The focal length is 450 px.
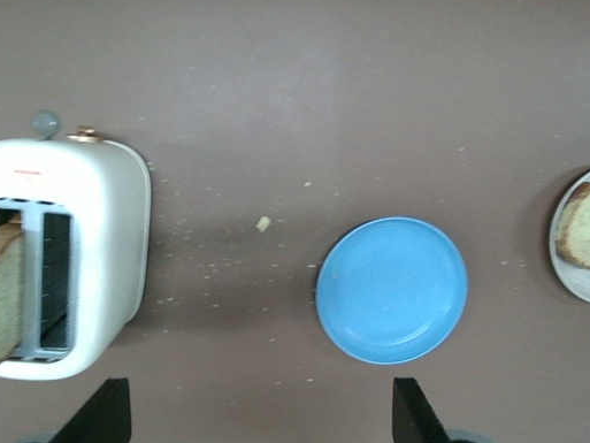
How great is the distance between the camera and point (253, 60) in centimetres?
53.4

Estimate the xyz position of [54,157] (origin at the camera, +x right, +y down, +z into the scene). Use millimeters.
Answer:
(-207, -56, 379)

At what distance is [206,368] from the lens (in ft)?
1.94

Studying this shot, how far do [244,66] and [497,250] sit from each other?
0.41m

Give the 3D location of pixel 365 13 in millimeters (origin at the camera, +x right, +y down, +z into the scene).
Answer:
(85, -253, 537)

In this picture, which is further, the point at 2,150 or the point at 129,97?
the point at 129,97

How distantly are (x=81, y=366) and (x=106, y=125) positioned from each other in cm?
27.7

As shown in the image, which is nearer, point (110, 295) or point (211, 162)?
point (110, 295)

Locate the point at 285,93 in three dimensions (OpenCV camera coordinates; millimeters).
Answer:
(-11, -156, 544)

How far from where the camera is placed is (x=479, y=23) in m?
0.55

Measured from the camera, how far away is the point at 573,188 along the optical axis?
582 millimetres

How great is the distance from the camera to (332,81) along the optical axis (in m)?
0.55

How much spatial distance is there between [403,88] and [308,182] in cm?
16.7

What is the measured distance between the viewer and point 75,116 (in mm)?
524

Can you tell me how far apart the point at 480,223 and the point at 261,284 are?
0.991 ft

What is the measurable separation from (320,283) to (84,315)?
0.916 feet

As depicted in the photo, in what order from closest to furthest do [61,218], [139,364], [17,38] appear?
[61,218] → [17,38] → [139,364]

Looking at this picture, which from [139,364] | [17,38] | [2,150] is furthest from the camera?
[139,364]

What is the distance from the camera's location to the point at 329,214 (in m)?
0.57

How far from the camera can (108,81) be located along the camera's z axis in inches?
20.54

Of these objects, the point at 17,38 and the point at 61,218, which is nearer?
the point at 61,218

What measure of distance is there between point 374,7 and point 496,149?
239mm

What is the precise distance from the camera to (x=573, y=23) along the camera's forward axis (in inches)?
22.18
